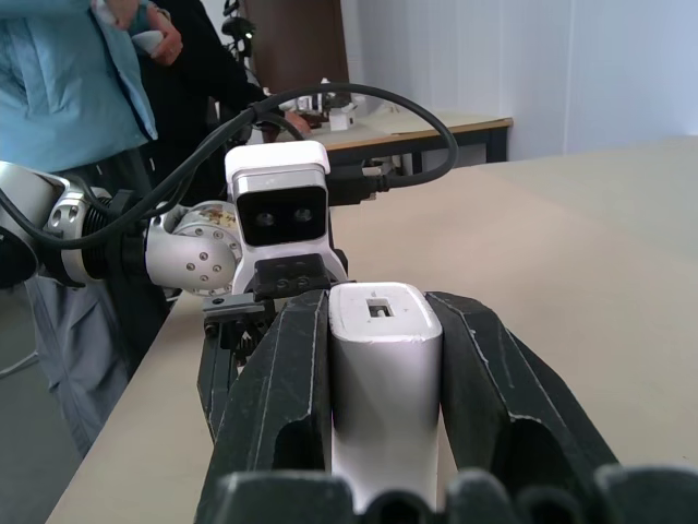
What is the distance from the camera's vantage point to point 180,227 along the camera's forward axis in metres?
0.302

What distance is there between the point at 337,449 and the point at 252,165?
0.132 meters

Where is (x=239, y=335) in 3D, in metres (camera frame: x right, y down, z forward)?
(-0.047, 0.034, 0.197)

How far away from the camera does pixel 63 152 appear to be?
0.840 metres

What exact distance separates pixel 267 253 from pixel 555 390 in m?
0.165

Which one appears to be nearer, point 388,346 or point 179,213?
point 388,346

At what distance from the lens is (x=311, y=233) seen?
0.208 metres

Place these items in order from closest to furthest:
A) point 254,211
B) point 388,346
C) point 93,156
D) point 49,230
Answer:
point 388,346 → point 254,211 → point 49,230 → point 93,156

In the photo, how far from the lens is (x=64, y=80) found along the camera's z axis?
2.691ft

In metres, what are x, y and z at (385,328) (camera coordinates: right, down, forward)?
(0.008, 0.012, 0.081)

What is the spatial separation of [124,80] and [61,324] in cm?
52.3

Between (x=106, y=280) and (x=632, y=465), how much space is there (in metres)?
0.325

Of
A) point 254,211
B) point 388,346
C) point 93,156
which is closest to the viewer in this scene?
point 388,346

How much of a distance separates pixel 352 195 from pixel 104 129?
0.852 metres

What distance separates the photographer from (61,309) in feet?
2.877

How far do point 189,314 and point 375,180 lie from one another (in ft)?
0.767

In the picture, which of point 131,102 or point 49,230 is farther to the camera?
point 131,102

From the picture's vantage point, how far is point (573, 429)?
59mm

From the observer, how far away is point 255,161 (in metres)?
0.187

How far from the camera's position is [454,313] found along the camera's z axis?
0.081 meters

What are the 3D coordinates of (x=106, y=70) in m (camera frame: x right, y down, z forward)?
(-0.481, -0.390, 0.872)

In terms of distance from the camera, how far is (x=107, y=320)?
89.8 cm

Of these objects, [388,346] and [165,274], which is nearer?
[388,346]
